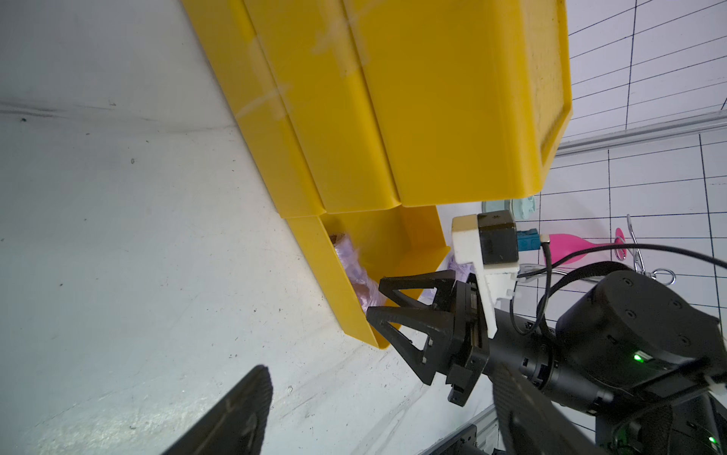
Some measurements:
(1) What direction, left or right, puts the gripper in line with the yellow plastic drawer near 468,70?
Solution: right
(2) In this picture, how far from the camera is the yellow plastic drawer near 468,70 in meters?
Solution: 0.101
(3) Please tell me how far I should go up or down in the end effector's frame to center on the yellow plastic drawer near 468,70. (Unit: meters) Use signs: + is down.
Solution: -0.094
